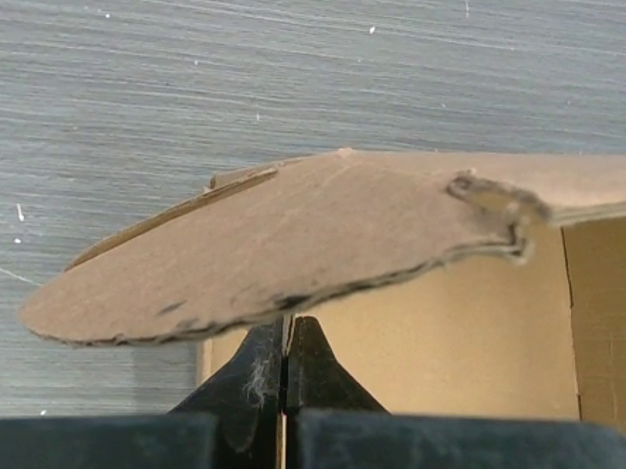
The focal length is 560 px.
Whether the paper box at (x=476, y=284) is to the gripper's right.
Yes.
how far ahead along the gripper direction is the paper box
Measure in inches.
5.5
